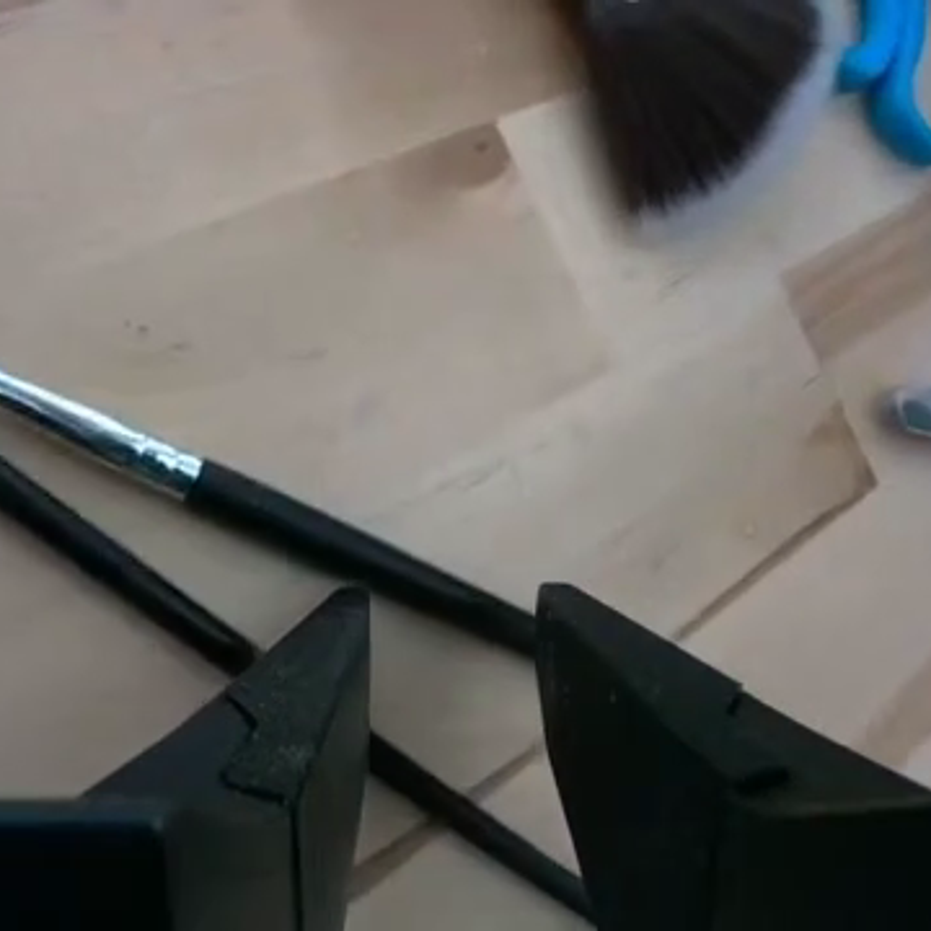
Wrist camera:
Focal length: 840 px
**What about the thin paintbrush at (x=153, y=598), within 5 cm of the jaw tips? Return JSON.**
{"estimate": true}

